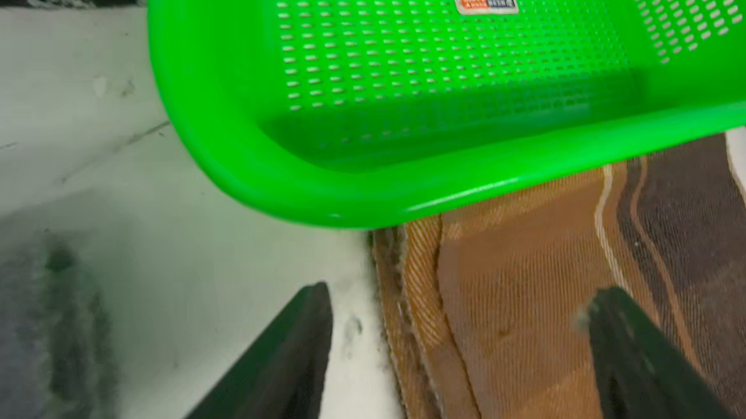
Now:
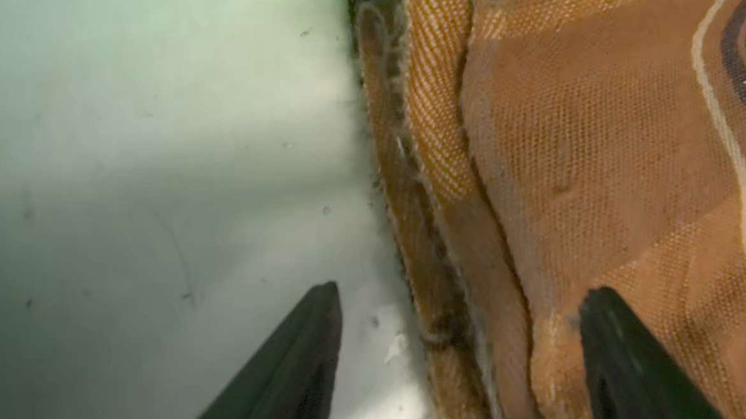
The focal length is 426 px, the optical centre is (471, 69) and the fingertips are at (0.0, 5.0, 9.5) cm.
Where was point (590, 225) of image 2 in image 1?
[525, 359]
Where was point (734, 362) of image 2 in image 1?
out of view
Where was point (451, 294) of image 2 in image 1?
[432, 414]
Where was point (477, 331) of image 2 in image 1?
out of view
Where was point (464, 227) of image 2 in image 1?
[440, 364]
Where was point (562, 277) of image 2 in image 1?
[504, 398]
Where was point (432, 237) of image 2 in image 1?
[420, 371]
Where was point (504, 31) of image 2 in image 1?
[461, 233]
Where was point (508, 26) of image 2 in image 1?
[463, 231]
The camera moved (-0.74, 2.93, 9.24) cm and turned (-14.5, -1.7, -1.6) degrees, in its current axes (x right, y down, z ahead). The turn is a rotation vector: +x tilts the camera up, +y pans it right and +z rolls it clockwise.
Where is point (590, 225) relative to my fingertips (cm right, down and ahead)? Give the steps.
Same point in image 1: (525, 359)
Lens distortion: small
Without the rotation = (525, 359) rotated by (14.5, 1.7, 1.6) degrees = (525, 224)
Disparity in x = 525 - 590 = -65 px
Pixels from centre = 525 - 471 = 54 px
Depth = (focal length · move right - pixels from centre · move ahead) / disparity = (426 · (-0.74) - 54 · 9.24) / (-65) = (-315.24 - 498.96) / (-65) = -814.2 / (-65) = 12.5 cm
Right of the camera ≈ 3.5 cm
Down from the camera ≈ 4.3 cm
Offset = (right, down, depth) - fingertips = (3.5, 4.3, 12.5) - (0.0, 5.0, 9.5) = (3.5, -0.7, 3.0) cm
Is that point where the fingertips would close? no
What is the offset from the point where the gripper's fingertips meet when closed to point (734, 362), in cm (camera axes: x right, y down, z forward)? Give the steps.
Same point in image 1: out of view, so can't triangulate
Depth by eye ≈ 14.3 cm
Right of the camera ≈ 8.9 cm
Down from the camera ≈ 9.3 cm
Offset = (right, down, depth) - fingertips = (8.9, 9.3, 14.3) - (0.0, 5.0, 9.5) = (8.9, 4.3, 4.8) cm
Is that point where the fingertips would close? no
